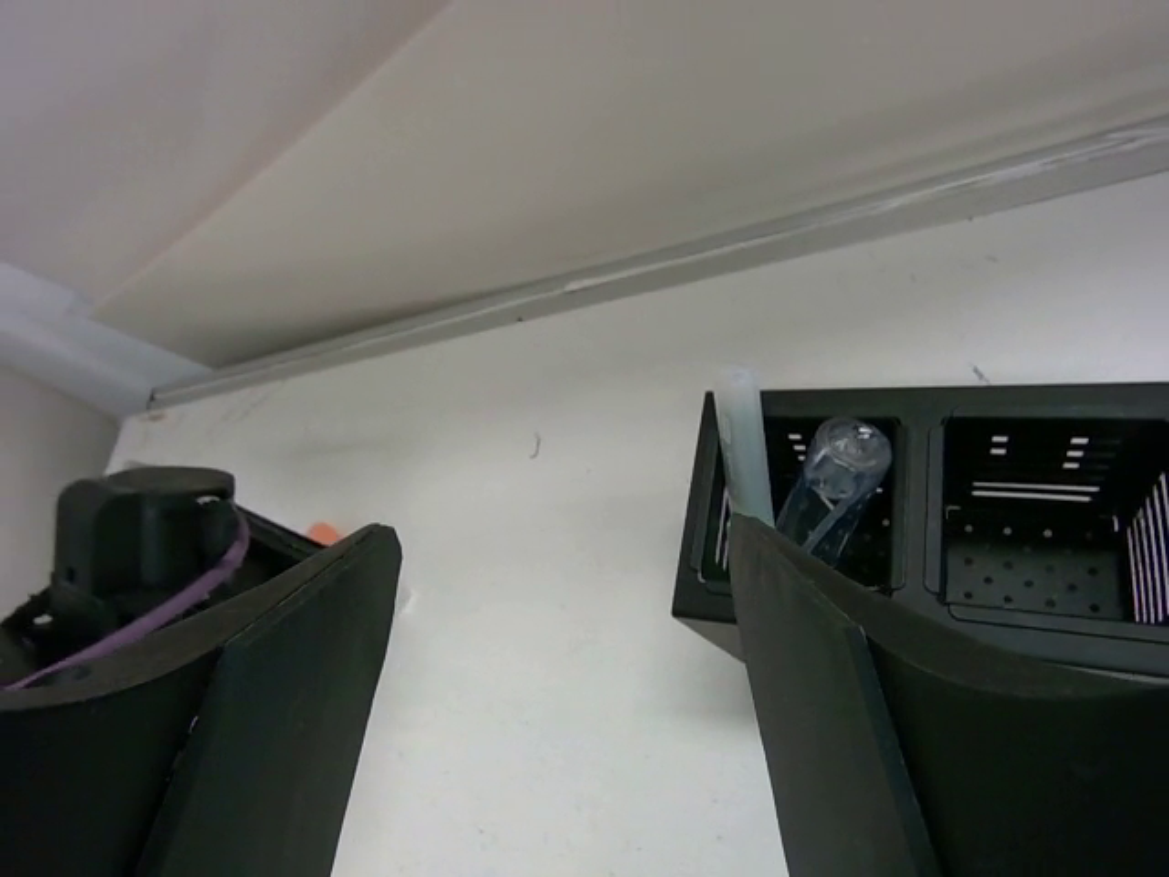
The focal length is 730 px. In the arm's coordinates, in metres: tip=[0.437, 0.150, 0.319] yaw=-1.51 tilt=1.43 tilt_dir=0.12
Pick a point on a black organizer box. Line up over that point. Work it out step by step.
Black organizer box: pixel (1016, 521)
Going straight down, the gripper lands at: (815, 741)
Error right in the image ≈ 0.119 m
Error up in the image ≈ 0.088 m
Image right, in the arm's axes = (cos(yaw), sin(yaw)) = (cos(-1.51), sin(-1.51)) = (0.061, -0.998)
Image up, in the arm's axes = (-sin(yaw), cos(yaw)) = (0.998, 0.061)
Move = error right * image right + error up * image up = 0.119 * (0.061, -0.998) + 0.088 * (0.998, 0.061) = (0.095, -0.113) m
New position = tip + move = (0.437, 0.150) + (0.095, -0.113) = (0.532, 0.037) m
Length of the move = sqrt(0.095^2 + (-0.113)^2) = 0.148 m
Already lined up (within 0.02 m)? 0.148 >= 0.02, so no
